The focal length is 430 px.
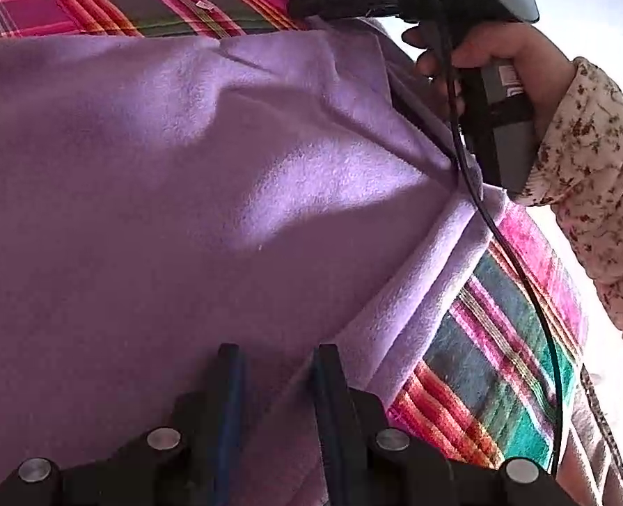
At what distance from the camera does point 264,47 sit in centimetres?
20.2

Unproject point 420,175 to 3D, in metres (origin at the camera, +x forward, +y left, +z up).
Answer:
(0.226, -0.060, 0.042)

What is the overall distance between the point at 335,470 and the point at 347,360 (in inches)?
2.59

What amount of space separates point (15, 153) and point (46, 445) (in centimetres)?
9.0

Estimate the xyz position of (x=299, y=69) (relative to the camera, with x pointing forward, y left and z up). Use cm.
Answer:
(21.3, 0.5, 9.8)

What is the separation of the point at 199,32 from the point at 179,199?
0.470ft

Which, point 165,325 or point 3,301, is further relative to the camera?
point 165,325

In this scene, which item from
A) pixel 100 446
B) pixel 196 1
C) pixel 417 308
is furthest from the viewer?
pixel 196 1

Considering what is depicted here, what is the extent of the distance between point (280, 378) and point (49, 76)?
0.434 ft

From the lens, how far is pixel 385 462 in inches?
2.97

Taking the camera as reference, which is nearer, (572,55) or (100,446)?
(100,446)

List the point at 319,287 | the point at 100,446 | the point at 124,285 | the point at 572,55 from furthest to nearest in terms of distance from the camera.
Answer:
the point at 572,55, the point at 319,287, the point at 124,285, the point at 100,446

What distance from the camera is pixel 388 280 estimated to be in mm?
176

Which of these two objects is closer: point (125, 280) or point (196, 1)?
point (125, 280)

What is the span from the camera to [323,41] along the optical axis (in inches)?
9.08

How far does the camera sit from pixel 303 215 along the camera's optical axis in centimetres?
16.8

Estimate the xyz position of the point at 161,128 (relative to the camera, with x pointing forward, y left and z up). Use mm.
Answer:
(148, 55, 47)

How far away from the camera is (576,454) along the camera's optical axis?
0.517m

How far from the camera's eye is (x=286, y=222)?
0.163 m

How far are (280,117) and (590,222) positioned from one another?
19.5 cm

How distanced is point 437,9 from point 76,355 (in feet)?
0.764

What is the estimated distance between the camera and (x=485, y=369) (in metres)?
0.194

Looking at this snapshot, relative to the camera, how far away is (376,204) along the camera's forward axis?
0.195m
